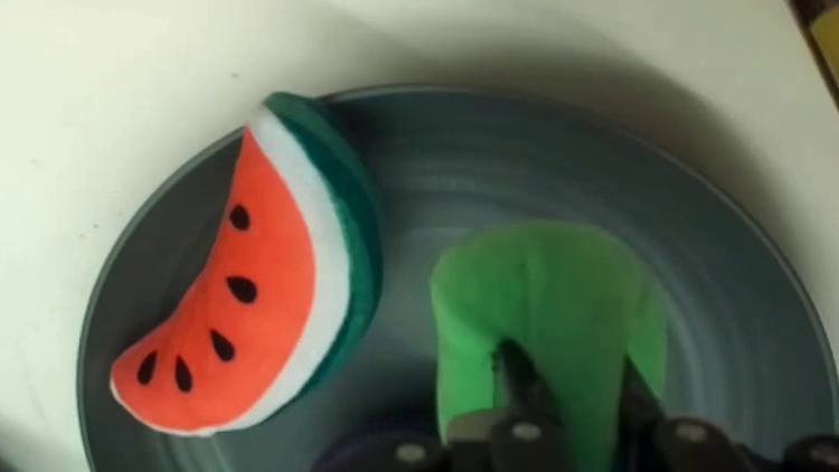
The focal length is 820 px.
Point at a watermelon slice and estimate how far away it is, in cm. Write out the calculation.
Pixel: (265, 326)
Edge pixels: (211, 251), (361, 336)
Apparent size = √((361 − 211)² + (336 − 251)²) = 172 px
True size ≈ 4.9 cm
Depth = focal length × true size ÷ apparent size = 820 × 4.9 ÷ 172 = 23.4 cm
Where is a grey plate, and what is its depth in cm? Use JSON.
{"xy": [479, 158], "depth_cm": 24.5}
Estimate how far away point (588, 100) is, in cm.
24.8
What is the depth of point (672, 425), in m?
0.130
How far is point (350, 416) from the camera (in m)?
0.299
